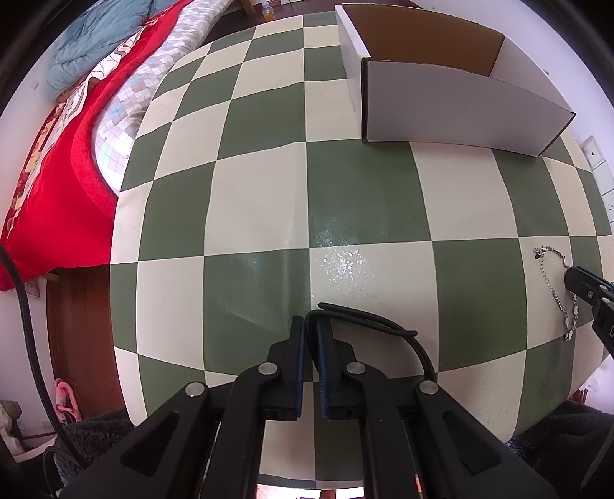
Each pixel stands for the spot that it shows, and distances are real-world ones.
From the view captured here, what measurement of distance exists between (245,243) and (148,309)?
100mm

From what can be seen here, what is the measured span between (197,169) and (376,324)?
0.18 m

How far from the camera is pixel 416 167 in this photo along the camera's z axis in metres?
0.14

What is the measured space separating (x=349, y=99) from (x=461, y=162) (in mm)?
101

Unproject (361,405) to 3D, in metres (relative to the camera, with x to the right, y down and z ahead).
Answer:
(0.016, 0.045, 0.062)

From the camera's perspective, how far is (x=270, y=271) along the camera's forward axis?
0.14 m

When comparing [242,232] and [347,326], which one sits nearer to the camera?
[347,326]

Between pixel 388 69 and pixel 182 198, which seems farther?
pixel 182 198

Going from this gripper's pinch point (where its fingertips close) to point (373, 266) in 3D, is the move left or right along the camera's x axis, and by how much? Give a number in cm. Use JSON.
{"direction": "right", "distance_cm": 3.7}

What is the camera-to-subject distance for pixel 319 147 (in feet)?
0.50

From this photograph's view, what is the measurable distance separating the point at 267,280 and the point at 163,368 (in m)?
0.11

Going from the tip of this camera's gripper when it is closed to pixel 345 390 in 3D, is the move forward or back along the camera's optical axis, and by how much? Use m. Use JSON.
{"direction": "back", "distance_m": 0.062}

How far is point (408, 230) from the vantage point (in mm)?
132

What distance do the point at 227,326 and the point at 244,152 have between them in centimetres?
12.8

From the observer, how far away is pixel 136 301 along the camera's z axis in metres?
0.16

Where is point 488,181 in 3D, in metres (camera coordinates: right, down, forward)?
(0.130, -0.057, 0.127)

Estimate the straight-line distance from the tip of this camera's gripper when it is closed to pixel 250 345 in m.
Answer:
0.04

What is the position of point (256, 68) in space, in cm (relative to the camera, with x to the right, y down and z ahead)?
(-5.7, -21.0, 19.0)

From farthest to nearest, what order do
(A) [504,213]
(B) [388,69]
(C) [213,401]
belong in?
(A) [504,213]
(B) [388,69]
(C) [213,401]

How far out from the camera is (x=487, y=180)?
0.417 feet

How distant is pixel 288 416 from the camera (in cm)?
6.2

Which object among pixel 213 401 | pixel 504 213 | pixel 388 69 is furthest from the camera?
pixel 504 213

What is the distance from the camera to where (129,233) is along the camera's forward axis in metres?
0.17

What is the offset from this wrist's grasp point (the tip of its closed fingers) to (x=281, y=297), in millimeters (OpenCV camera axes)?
(-16, -13, 7)

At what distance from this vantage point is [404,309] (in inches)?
4.87

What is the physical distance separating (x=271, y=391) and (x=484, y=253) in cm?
14.3
